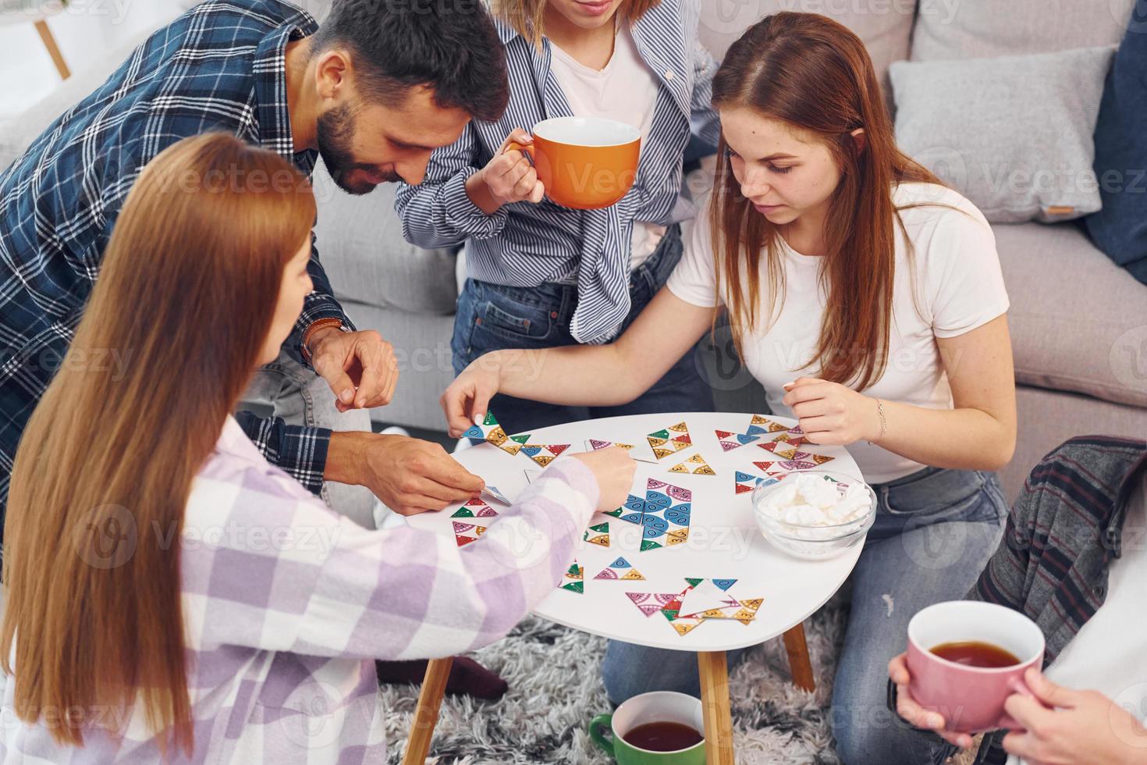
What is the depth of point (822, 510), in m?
1.221
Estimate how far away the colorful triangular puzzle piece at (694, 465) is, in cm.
144.6
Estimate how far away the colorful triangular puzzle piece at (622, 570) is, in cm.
123.9
